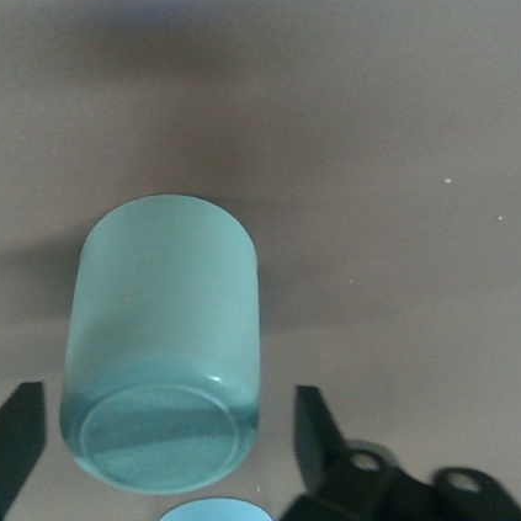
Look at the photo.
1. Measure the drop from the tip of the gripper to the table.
5.6 cm.
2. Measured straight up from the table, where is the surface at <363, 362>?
0.0 cm.
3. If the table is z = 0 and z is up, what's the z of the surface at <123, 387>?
8.2 cm.
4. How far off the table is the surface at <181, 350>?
7.7 cm.
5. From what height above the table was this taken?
17.3 cm.
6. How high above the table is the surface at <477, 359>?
0.0 cm.
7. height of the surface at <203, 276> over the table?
4.3 cm.
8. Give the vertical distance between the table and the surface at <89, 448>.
8.3 cm.
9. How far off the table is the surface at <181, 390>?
8.4 cm.
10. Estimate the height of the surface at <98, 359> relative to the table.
7.3 cm.
